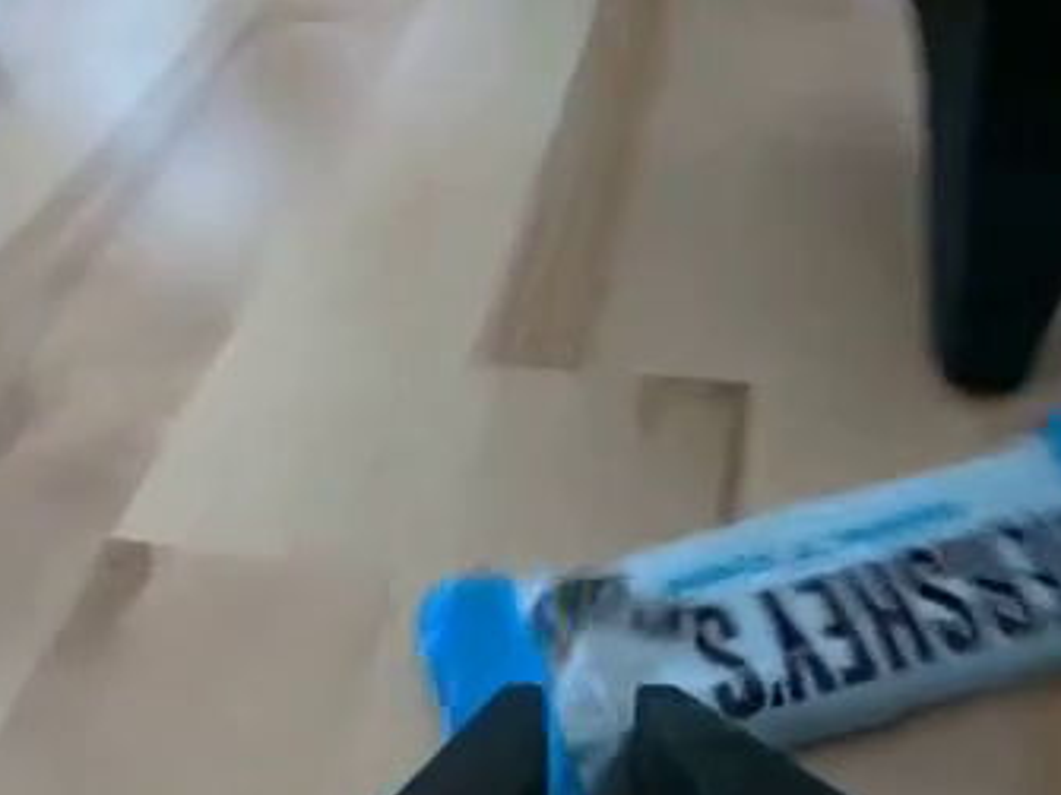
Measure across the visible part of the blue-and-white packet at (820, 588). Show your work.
Physical span ≈ 2.8 cm
Opposite edges: (796, 504), (862, 729)
Apparent span = √((862 − 796)² + (729 − 504)²) = 234 px
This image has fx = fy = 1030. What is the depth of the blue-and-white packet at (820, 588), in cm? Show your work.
Depth = focal length × physical span / apparent span = 1030 × 2.8 / 234 = 12.3 cm
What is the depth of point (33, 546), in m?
0.147
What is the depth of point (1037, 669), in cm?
11.7
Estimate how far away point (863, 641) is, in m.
0.114
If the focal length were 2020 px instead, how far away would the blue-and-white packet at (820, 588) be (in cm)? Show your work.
Depth = focal length × physical span / apparent span = 2020 × 2.8 / 234 = 24.2 cm
